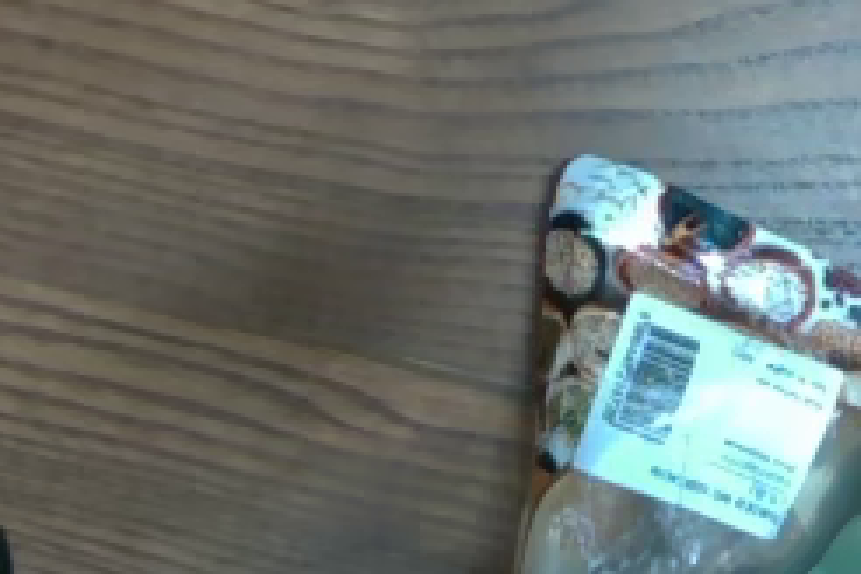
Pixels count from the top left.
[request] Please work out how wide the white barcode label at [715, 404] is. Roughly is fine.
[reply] 48 millimeters
